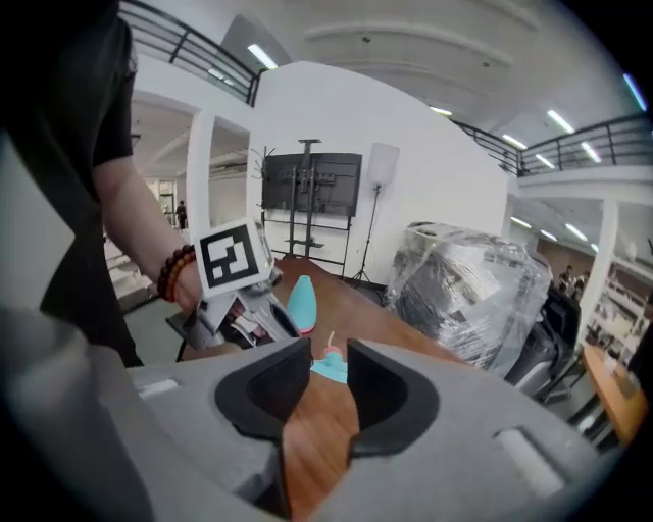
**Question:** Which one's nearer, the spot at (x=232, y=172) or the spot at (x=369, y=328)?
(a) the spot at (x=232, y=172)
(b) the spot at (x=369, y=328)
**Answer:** (b) the spot at (x=369, y=328)

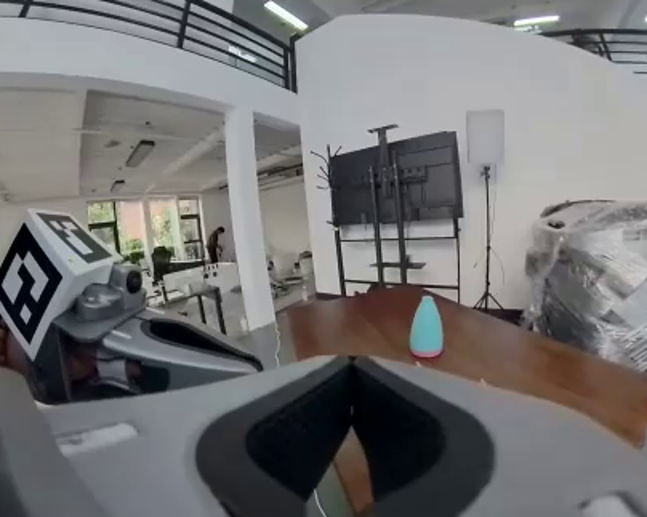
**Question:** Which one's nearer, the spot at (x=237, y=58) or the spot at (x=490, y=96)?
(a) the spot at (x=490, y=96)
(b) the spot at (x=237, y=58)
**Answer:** (a) the spot at (x=490, y=96)

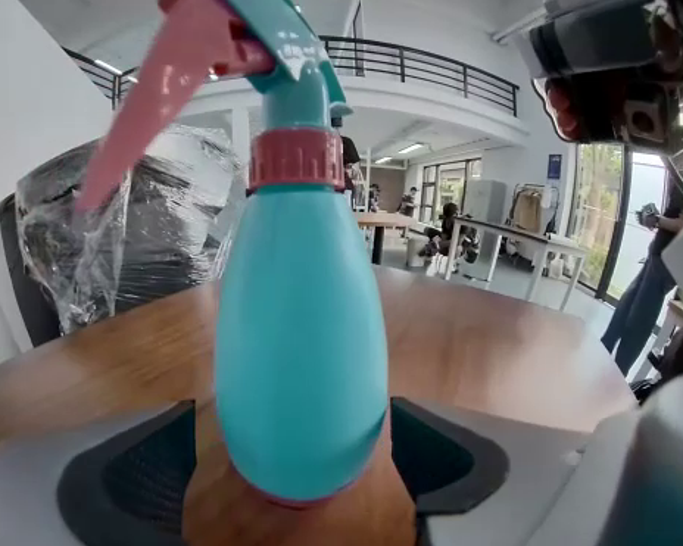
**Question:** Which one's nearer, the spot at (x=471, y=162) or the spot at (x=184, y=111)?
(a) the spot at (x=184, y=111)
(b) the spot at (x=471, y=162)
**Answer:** (a) the spot at (x=184, y=111)

